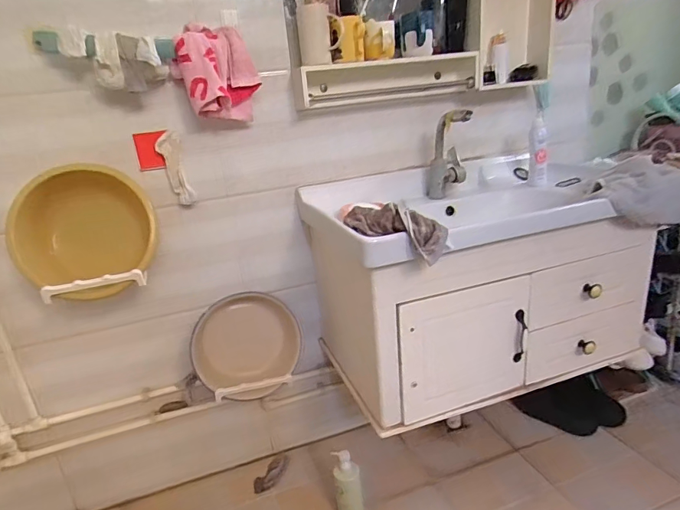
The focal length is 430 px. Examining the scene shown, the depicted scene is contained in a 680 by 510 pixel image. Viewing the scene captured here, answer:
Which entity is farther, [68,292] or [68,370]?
[68,370]

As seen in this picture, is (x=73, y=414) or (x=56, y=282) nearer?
(x=56, y=282)

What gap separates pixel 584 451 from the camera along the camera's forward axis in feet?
4.802

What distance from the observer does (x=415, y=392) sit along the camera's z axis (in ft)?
3.186

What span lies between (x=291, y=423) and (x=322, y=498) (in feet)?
0.926

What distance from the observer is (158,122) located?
1.033 metres

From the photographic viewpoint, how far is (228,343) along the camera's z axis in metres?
1.193

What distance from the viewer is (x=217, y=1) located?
1006 millimetres

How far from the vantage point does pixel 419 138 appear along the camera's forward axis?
50.09 inches

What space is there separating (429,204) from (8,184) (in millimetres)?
1088

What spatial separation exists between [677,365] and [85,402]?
6.571 feet

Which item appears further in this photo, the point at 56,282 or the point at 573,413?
the point at 573,413

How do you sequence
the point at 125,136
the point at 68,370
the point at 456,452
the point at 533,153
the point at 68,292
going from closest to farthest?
1. the point at 68,292
2. the point at 125,136
3. the point at 68,370
4. the point at 533,153
5. the point at 456,452

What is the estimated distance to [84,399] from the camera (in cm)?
117.7

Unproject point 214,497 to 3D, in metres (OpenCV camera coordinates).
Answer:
(-0.397, 0.759, 1.323)

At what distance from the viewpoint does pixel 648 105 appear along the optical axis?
1448 millimetres

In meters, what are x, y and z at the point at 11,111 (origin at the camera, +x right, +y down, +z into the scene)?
(-0.747, -0.325, 0.934)

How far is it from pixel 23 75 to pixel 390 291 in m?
0.939

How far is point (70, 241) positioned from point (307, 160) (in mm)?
628

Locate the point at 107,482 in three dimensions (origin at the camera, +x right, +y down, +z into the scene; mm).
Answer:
(-723, 707, 1294)

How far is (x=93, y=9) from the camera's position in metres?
0.913

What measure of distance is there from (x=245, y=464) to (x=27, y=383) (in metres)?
0.719

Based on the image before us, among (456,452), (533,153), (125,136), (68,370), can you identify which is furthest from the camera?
(456,452)
